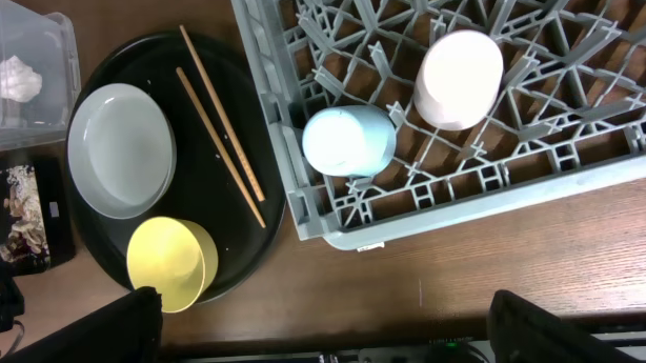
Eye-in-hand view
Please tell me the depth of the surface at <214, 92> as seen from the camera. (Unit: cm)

42.4

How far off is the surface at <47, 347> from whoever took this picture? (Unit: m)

0.061

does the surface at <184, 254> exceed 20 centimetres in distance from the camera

yep

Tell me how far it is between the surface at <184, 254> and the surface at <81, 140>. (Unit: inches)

9.2

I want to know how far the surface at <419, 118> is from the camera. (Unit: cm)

36.3

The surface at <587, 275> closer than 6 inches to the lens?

nope

